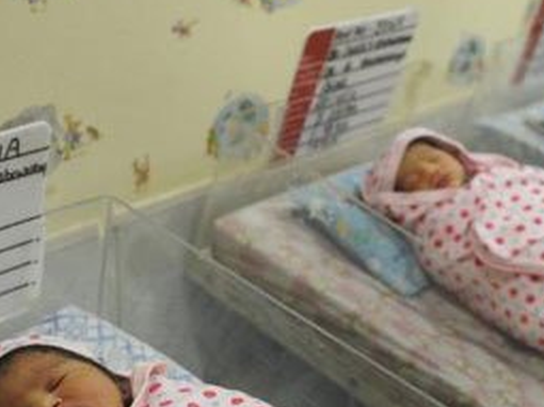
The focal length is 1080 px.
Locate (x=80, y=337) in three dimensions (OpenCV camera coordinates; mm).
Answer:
(-263, 185, 1495)

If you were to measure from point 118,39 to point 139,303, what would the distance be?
1.34 ft

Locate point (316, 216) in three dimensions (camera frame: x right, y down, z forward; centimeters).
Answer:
(8, 2, 181)

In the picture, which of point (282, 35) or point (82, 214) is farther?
point (282, 35)

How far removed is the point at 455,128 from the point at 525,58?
0.25 meters

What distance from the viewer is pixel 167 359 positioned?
5.03 ft

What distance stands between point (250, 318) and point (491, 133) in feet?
2.94

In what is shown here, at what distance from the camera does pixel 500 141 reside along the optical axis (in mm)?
2200

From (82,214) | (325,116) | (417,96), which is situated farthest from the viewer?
(417,96)

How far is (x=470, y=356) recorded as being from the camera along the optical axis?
63.9 inches

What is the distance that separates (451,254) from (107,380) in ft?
2.26

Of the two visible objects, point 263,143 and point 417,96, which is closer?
point 263,143

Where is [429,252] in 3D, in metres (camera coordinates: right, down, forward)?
(0.26, 0.08, 1.75)

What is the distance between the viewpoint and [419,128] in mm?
1919

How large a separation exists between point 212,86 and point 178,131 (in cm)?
10

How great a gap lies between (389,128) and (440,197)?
0.30 metres

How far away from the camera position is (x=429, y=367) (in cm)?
159

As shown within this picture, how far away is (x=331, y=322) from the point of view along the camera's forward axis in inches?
65.8

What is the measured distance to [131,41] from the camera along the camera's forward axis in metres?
1.73

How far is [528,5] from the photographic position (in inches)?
105

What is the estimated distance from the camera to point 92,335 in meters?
1.51

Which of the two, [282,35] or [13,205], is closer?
[13,205]

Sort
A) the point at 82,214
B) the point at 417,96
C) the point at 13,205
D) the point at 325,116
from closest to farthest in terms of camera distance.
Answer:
1. the point at 13,205
2. the point at 82,214
3. the point at 325,116
4. the point at 417,96
